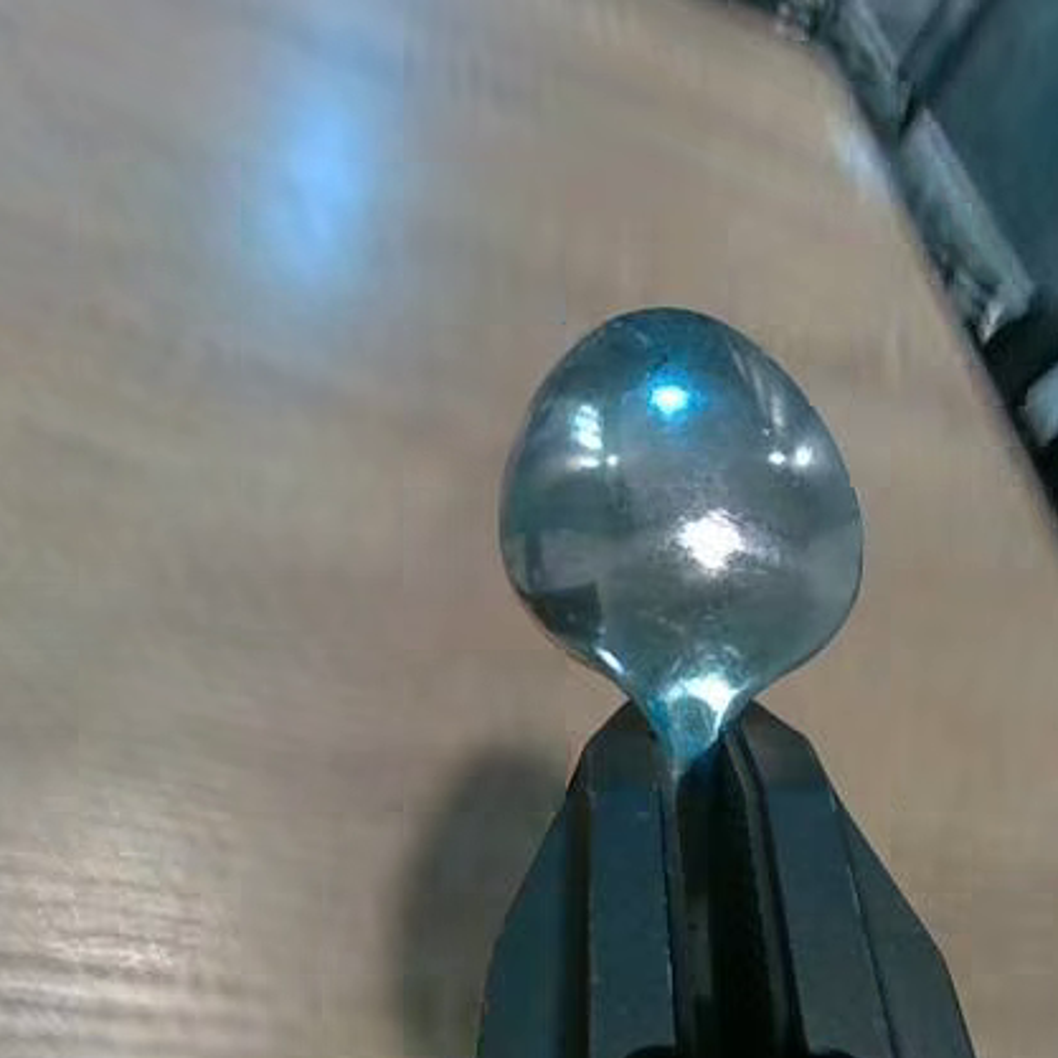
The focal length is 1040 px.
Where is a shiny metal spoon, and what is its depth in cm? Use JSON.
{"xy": [681, 534], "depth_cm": 10.4}
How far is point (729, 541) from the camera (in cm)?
10.4
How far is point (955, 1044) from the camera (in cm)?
6.5
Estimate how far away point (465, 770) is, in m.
0.115
